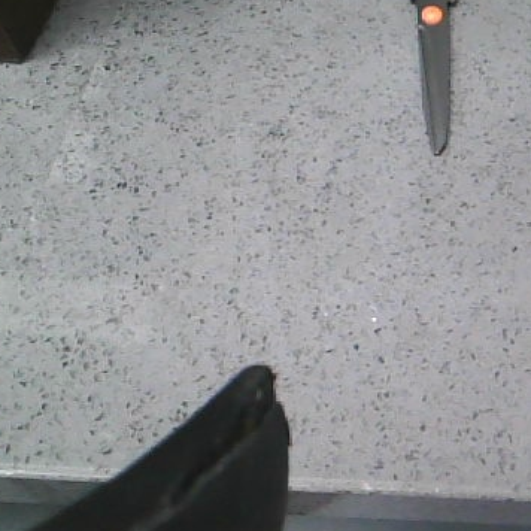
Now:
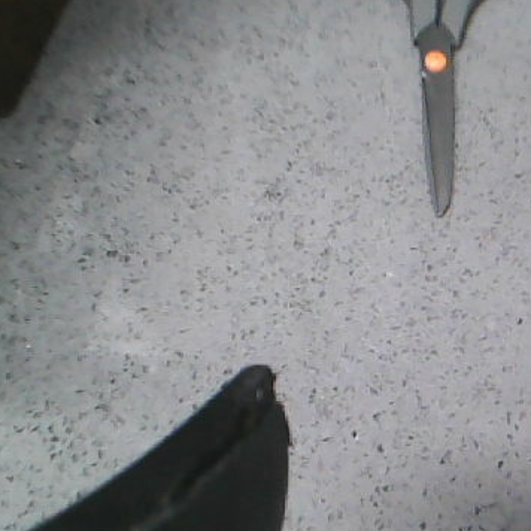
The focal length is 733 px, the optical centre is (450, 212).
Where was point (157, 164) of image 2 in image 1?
[165, 107]
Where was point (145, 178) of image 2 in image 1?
[153, 118]
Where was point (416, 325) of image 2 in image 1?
[415, 252]
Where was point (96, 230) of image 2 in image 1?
[106, 164]
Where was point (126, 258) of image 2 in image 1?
[135, 189]
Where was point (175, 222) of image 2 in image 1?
[182, 158]
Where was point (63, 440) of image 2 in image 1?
[75, 350]
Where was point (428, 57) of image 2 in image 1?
[425, 11]
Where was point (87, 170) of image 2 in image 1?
[97, 111]
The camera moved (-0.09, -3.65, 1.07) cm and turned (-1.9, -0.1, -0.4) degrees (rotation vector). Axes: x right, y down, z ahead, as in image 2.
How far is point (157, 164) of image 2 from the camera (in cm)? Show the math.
In image 1: (165, 107)
Lens distortion: small
Without the rotation = (165, 107) rotated by (1.9, 0.1, 0.4) degrees = (166, 80)
Shift in y = 80 − 164 = -84 px
Pixels from centre = 80 − 212 = -132 px
Depth = (focal length × move down − pixels from centre × move ahead) ÷ shift = (733 × (-3.65) − (-132) × 1.07) ÷ (-84) = (-2675.45 − (-141.24)) ÷ (-84) = -2534.21 ÷ (-84) = 30.2 cm
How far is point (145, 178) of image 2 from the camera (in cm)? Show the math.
In image 1: (153, 118)
Lens distortion: small
Without the rotation = (153, 118) rotated by (1.9, 0.1, 0.4) degrees = (154, 91)
Shift in y = 91 − 178 = -87 px
Pixels from centre = 91 − 212 = -121 px
Depth = (focal length × move down − pixels from centre × move ahead) ÷ shift = (733 × (-3.65) − (-121) × 1.07) ÷ (-87) = (-2675.45 − (-129.47)) ÷ (-87) = -2545.98 ÷ (-87) = 29.3 cm
